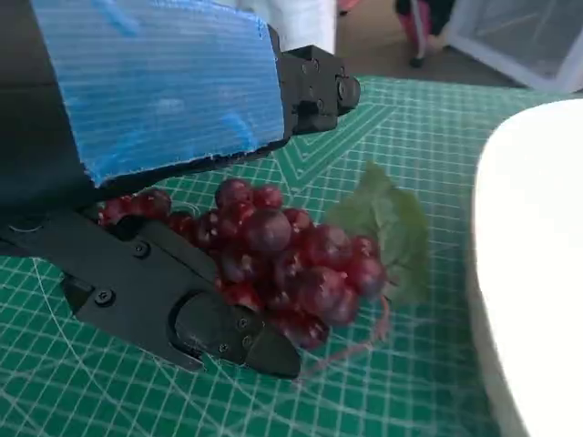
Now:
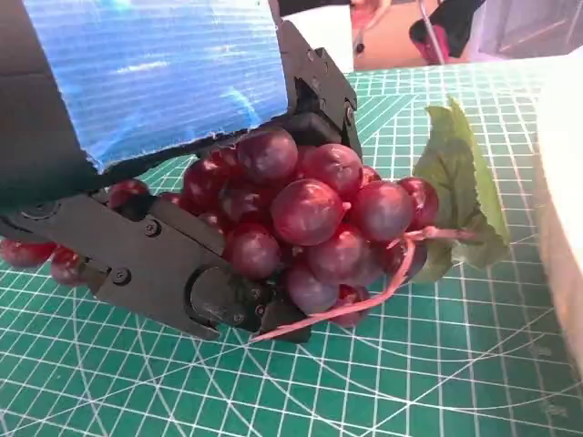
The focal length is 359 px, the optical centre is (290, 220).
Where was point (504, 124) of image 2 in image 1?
[460, 145]
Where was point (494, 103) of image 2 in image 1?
[456, 124]
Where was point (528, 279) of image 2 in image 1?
[458, 269]
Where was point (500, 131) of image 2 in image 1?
[457, 151]
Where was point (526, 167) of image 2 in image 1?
[471, 184]
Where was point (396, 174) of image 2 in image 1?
hidden
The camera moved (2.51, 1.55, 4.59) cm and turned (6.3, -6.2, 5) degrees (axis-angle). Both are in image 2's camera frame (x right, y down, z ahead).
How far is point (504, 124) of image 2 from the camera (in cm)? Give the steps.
In image 1: (460, 145)
Lens distortion: small
With the camera's turn undone = (460, 145) rotated by (-6.3, 6.2, -5) degrees = (500, 166)
Disparity in y = 166 - 124 = 42 px
Pixels from centre = 166 - 220 = -54 px
Depth = (focal length × move down - pixels from centre × move ahead) / disparity = (359 × 1.55 - (-54) × 4.59) / 42 = (556.45 - (-247.86)) / 42 = 804.31 / 42 = 19.2 cm
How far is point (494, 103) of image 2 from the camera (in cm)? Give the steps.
In image 1: (456, 124)
Lens distortion: small
With the camera's turn undone = (456, 124) rotated by (-6.3, 6.2, -5) degrees = (493, 145)
Disparity in y = 145 - 103 = 42 px
Pixels from centre = 145 - 220 = -75 px
Depth = (focal length × move down - pixels from centre × move ahead) / disparity = (359 × 1.55 - (-75) × 4.59) / 42 = (556.45 - (-344.25)) / 42 = 900.7 / 42 = 21.4 cm
